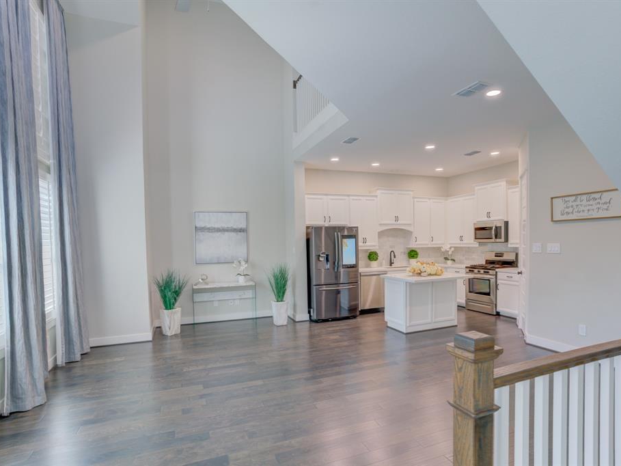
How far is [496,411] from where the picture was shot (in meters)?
1.24

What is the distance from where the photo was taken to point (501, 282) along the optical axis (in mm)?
6007

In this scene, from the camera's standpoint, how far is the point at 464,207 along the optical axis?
722cm

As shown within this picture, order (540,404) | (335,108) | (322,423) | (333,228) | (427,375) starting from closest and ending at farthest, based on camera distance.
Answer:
(540,404), (322,423), (427,375), (335,108), (333,228)

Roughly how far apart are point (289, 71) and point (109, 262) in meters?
4.36

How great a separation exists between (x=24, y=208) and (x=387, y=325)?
15.8 feet

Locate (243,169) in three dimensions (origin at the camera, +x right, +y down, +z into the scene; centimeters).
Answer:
(-121, -115, 630)

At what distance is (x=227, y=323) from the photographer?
601 cm

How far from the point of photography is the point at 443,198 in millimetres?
7685

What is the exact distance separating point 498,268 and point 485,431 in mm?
5759

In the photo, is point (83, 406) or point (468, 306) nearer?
point (83, 406)

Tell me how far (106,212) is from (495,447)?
16.6 ft

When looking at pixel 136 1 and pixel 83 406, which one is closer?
pixel 83 406

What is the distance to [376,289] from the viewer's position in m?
6.69

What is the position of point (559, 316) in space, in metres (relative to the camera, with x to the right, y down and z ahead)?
(3.06, 1.03, 4.09)

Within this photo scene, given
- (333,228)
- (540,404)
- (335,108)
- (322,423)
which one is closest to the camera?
(540,404)

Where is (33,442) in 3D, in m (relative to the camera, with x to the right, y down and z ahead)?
(-2.02, 1.53, 2.58)

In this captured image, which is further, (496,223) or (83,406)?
(496,223)

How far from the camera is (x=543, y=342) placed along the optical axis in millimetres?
4258

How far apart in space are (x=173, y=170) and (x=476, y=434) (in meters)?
5.81

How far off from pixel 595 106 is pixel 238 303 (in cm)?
574

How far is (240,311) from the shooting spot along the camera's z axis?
6.29 m

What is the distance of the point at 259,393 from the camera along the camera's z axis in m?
3.20
